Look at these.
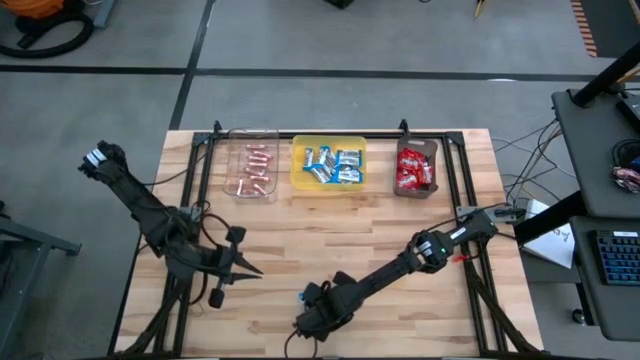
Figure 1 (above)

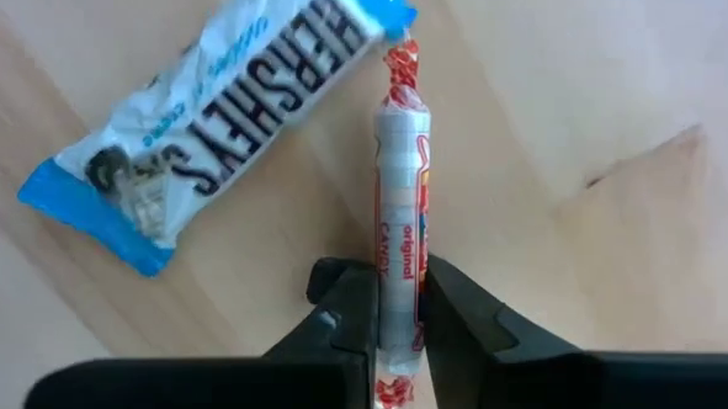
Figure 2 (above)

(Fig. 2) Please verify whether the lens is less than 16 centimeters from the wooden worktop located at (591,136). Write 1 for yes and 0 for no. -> 1
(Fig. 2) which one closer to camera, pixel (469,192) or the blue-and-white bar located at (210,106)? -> blue-and-white bar located at (210,106)
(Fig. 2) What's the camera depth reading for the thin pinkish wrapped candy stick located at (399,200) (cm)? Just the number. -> 8.6
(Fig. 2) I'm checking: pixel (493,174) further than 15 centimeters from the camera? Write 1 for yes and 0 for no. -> 0
